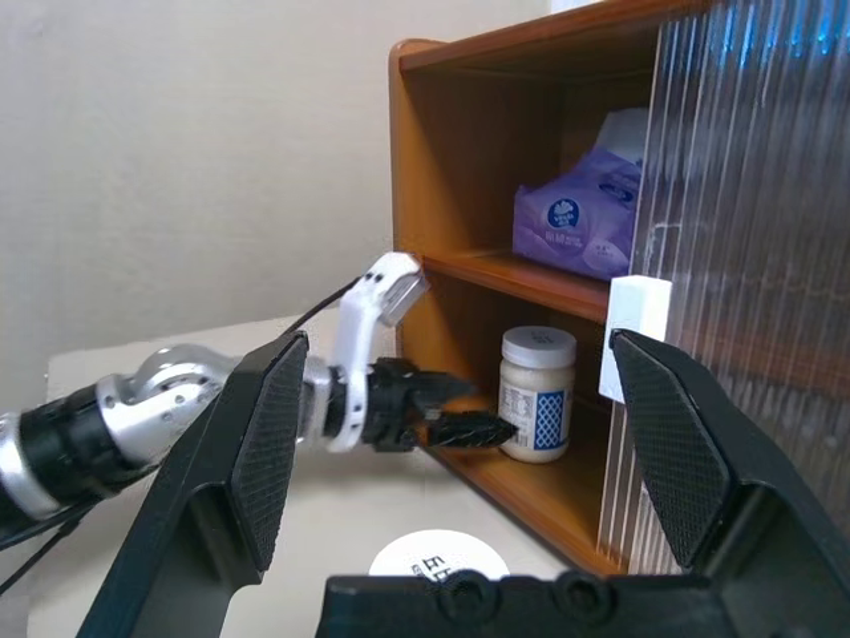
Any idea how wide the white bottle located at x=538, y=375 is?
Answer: 5.1 cm
